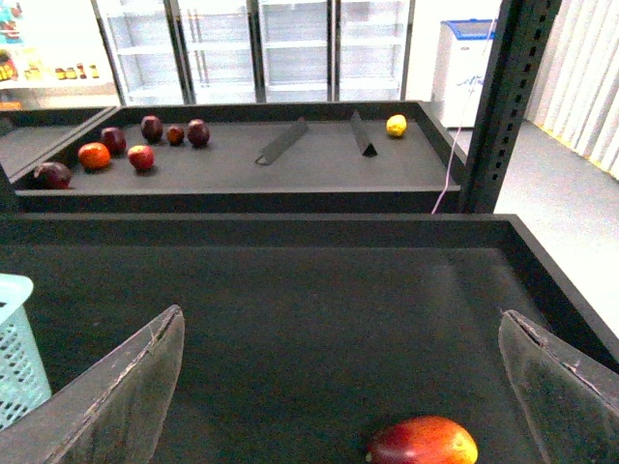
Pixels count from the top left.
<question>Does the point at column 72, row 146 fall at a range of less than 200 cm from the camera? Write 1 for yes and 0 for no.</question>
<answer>1</answer>
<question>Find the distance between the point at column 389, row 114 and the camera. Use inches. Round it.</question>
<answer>55 in</answer>
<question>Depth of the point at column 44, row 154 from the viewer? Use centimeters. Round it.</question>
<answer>100 cm</answer>
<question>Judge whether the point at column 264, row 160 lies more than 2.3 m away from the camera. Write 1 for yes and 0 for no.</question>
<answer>0</answer>
